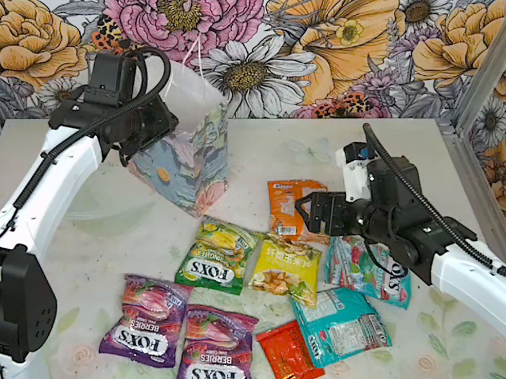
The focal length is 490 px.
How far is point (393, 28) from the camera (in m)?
1.077
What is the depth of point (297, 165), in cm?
116.6
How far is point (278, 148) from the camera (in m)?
1.215
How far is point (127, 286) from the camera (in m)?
0.920
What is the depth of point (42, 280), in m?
0.507
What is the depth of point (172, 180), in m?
0.984
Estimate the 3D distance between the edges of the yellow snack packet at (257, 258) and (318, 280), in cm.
12.3
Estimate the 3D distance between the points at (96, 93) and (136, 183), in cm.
45.7
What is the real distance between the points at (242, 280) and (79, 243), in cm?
34.7
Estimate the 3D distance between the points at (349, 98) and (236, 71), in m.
0.302
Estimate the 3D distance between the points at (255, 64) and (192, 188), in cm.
36.1
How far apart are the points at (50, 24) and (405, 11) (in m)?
0.767
